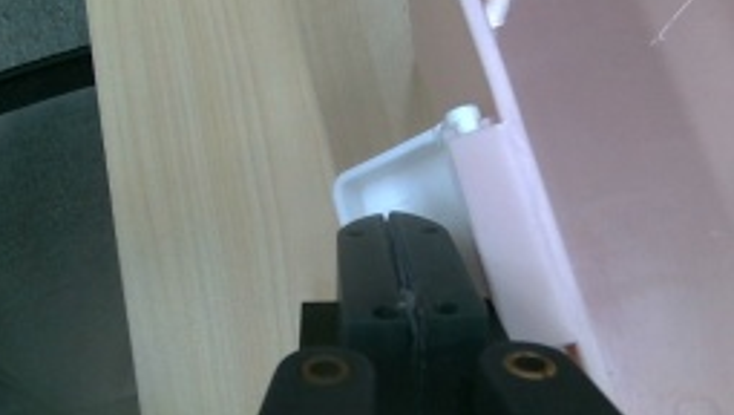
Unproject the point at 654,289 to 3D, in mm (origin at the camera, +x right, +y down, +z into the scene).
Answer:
(92, 26, 204)

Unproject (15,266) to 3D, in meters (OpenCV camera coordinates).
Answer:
(-0.178, 0.030, 0.306)

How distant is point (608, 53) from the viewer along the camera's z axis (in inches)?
8.75

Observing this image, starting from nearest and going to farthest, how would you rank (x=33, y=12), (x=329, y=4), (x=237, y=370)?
(x=237, y=370)
(x=329, y=4)
(x=33, y=12)

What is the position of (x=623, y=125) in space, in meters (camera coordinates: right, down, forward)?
(0.086, -0.027, 0.216)

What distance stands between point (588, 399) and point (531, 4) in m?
0.192

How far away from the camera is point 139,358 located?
220 millimetres

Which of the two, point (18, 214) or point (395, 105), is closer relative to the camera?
point (395, 105)

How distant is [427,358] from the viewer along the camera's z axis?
0.262ft

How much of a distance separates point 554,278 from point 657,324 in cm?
15.1

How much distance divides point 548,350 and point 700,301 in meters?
0.154

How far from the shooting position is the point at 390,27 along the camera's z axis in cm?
23.6

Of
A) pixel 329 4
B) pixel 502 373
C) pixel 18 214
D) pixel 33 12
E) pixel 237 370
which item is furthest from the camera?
pixel 33 12

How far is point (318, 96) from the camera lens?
234 mm

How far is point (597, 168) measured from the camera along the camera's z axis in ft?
0.703

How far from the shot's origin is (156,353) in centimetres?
22.0

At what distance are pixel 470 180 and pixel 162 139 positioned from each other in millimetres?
189

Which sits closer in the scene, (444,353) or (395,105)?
(444,353)

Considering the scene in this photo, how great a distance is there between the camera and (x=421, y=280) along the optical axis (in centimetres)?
8.7

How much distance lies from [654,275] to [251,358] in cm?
13.7

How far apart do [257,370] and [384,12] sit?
5.47 inches

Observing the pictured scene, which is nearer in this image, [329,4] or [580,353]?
[580,353]

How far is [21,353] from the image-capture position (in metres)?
0.309
